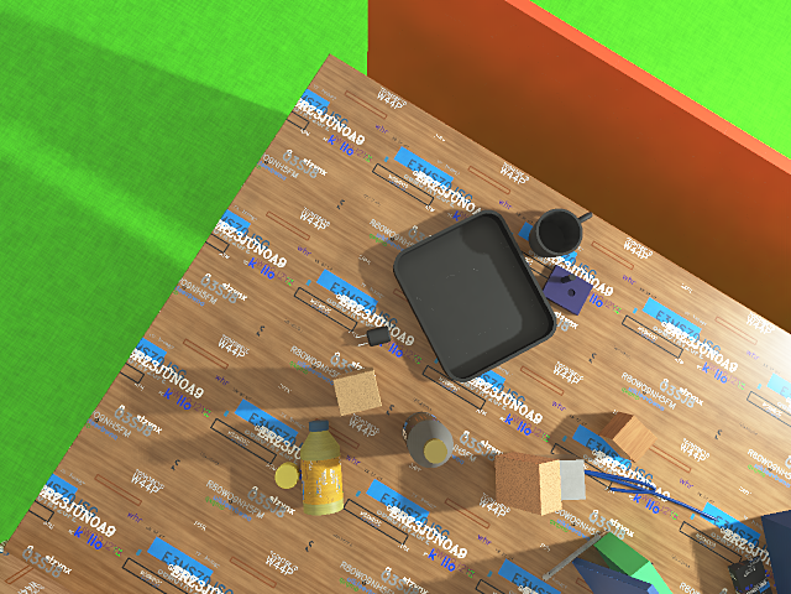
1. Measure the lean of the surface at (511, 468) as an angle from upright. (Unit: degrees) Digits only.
34
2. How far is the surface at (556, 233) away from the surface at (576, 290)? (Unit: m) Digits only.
0.10
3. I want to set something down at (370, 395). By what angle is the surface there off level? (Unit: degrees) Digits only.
0
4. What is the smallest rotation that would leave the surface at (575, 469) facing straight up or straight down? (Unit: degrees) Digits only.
0
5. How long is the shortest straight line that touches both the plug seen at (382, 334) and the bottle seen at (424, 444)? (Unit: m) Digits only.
0.12
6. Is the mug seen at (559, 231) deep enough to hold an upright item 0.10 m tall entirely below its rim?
no
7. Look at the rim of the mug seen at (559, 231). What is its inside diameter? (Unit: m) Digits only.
0.07
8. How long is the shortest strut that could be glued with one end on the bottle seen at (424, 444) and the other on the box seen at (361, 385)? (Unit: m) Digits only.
0.06
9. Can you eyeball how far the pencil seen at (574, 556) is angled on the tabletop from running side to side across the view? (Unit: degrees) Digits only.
35
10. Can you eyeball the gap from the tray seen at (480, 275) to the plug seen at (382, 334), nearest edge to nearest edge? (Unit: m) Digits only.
0.05
